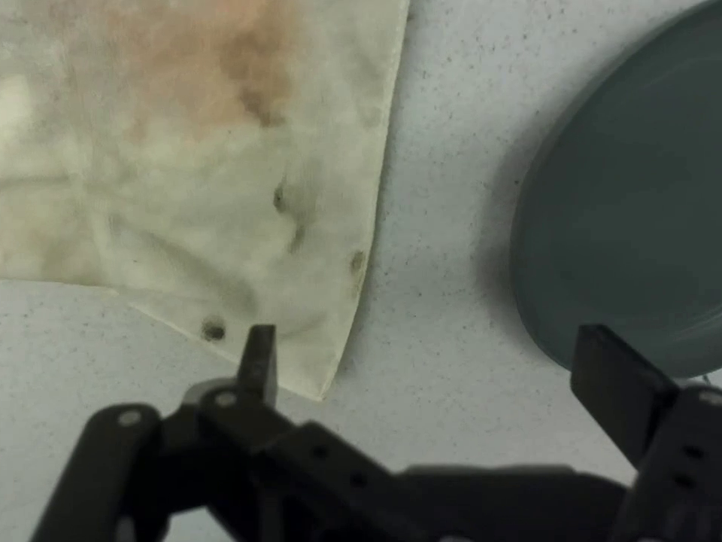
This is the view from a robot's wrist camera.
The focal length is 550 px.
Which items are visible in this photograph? A stained cloth, a round dish, a speckled surface and parts of a black gripper are visible.
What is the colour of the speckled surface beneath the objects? The speckled surface is a light grey or off-white colour.
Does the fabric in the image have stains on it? Yes, it does.
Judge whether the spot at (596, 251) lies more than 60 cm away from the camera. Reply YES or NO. NO
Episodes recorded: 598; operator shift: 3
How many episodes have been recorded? 598 episodes.
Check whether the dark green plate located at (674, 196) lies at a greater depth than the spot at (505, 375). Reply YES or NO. NO
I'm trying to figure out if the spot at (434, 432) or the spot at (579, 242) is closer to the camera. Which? spot at (579, 242)
